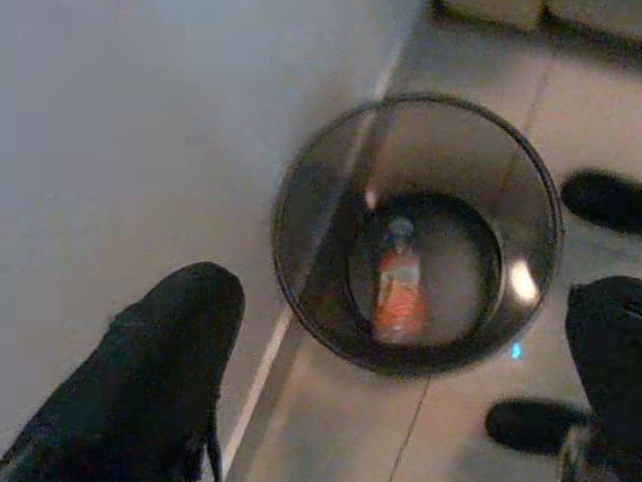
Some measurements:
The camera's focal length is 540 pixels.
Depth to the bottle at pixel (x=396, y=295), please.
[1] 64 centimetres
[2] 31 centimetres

1

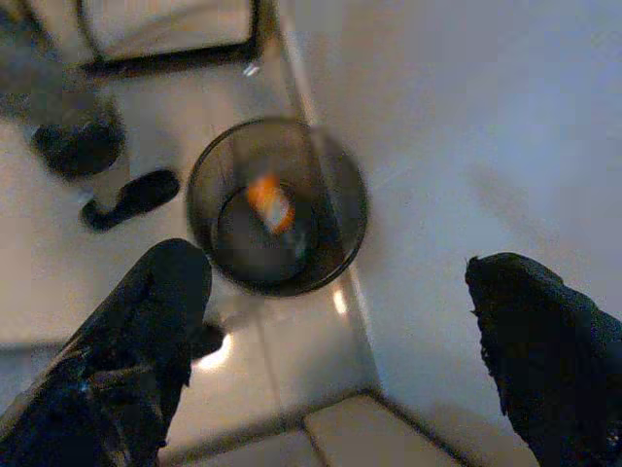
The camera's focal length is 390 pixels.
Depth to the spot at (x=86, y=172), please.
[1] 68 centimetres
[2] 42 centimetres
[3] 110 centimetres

2

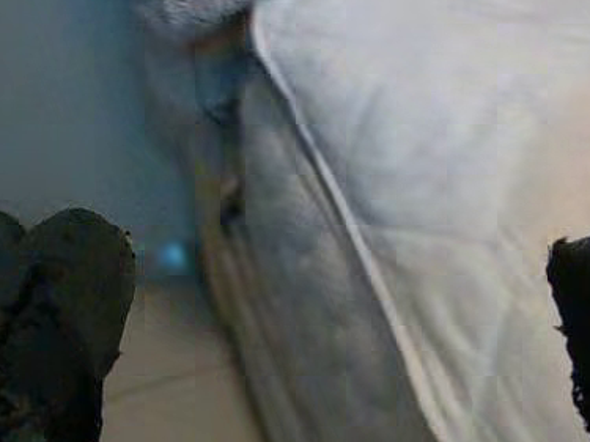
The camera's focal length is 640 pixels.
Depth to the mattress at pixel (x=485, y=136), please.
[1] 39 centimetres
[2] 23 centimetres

1

